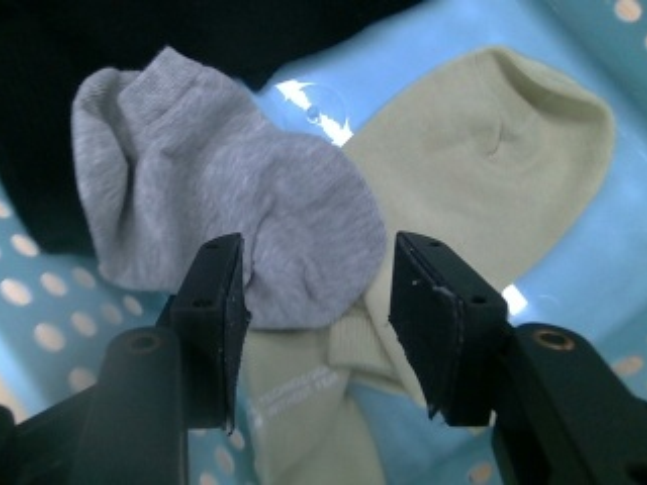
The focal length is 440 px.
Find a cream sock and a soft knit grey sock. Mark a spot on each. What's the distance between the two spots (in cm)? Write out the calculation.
Cream sock: pixel (478, 172), depth ≈ 16.2 cm
Soft knit grey sock: pixel (227, 203), depth ≈ 15.6 cm
Difference in the image plane ≈ 9.3 cm
Depth difference = 16.2 - 15.6 = 0.6 cm
Distance = sqrt(difference in the image plane^2 + depth difference^2) = sqrt(9.3^2 + 0.6^2) = 9.3 cm
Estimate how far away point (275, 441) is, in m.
0.133
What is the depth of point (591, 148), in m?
0.153
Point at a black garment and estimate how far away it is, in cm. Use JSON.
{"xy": [13, 91], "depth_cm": 15.8}
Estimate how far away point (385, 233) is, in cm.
15.5
